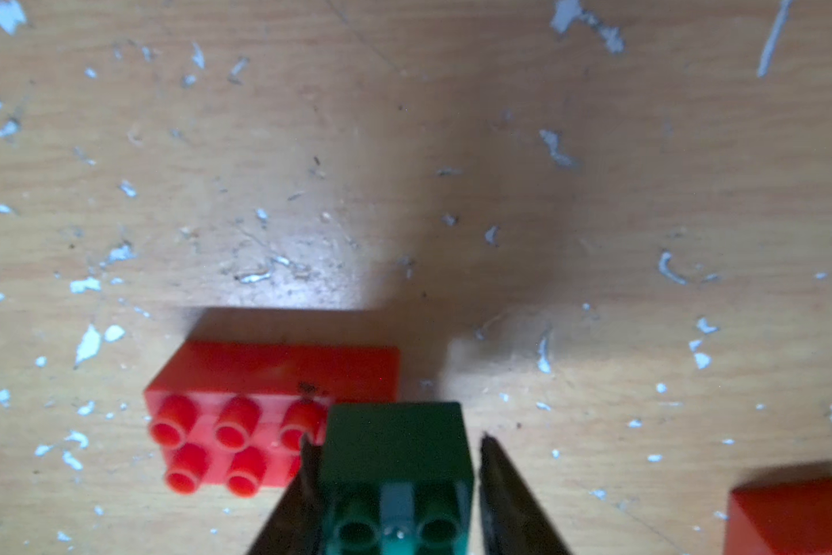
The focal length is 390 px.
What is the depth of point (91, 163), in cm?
9.4
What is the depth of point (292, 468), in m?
0.10
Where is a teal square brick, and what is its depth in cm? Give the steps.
Location: (397, 463)
Edges: (323, 495), (472, 495)
Span in the image = 472 - 323 = 149 px
True span: about 2.9 cm
Depth = focal length * true span / span in the image = 390 * 2.9 / 149 = 7.6 cm
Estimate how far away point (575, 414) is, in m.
0.12
